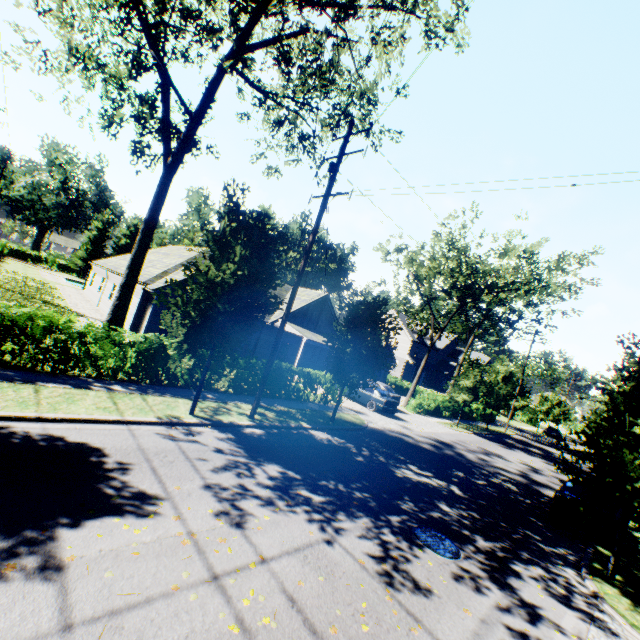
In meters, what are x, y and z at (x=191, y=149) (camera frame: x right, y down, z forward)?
(-6.15, -8.16, 15.31)

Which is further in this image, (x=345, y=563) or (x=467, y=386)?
(x=467, y=386)

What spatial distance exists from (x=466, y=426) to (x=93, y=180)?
83.9m

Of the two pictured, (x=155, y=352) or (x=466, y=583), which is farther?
(x=155, y=352)

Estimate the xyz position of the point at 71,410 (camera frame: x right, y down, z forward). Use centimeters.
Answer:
(-622, 227, 802)

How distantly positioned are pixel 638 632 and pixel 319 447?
27.9ft

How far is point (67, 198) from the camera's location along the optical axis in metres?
67.4

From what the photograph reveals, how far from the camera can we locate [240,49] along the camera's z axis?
40.7ft

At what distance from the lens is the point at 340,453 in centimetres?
1170

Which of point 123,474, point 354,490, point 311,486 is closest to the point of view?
point 123,474

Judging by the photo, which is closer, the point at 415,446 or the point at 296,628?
the point at 296,628

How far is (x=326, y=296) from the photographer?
101 ft

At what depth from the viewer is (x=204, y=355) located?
13.2 m

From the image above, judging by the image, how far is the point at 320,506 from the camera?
7.62m

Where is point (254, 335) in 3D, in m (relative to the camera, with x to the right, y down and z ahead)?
(-5.46, 1.29, 26.66)

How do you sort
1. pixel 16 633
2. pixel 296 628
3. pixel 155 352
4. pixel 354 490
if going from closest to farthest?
1. pixel 16 633
2. pixel 296 628
3. pixel 354 490
4. pixel 155 352

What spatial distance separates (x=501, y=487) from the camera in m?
14.2

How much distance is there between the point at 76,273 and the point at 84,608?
6574 cm

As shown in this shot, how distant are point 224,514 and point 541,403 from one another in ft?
191

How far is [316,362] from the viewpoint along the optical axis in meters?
32.2

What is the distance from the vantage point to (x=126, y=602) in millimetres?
3928

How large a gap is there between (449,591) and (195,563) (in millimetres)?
4780

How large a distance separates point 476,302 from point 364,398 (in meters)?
12.2
